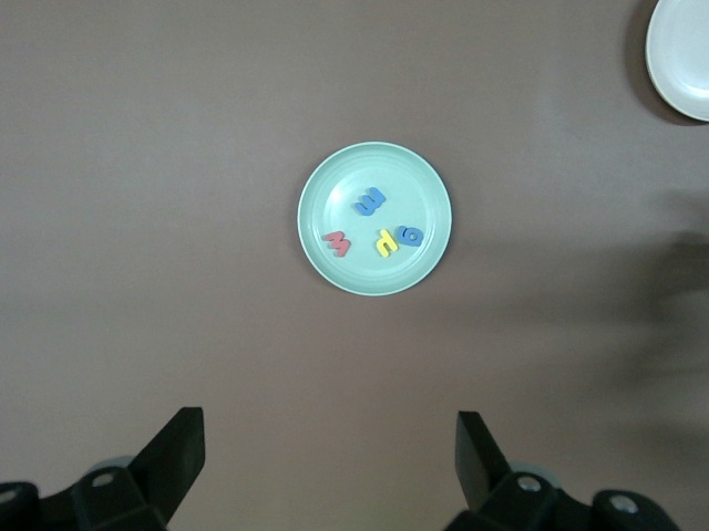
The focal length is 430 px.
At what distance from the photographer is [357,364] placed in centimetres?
61.8

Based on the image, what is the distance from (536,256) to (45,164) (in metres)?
0.680

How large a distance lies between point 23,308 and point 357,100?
1.818ft

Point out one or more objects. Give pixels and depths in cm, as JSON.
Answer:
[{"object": "green plate", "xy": [331, 183], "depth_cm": 56.7}, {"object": "cream plate", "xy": [680, 54], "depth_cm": 53.0}]

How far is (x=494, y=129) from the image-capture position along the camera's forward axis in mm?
562

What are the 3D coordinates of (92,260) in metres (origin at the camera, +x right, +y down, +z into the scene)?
(-0.372, -0.014, 0.597)

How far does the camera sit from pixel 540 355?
0.612 metres

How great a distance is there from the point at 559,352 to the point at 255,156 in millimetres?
506

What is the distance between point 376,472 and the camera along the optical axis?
0.646m

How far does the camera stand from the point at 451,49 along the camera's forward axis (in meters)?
0.546

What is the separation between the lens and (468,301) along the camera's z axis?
0.600 meters

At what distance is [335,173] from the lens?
563 millimetres

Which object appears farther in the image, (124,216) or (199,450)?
(124,216)

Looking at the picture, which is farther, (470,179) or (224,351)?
(224,351)

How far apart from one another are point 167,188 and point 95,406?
0.345m

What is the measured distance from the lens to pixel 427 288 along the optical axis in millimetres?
598

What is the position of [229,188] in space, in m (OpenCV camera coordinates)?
(-0.173, -0.110, 0.579)

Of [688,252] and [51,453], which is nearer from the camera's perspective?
[688,252]
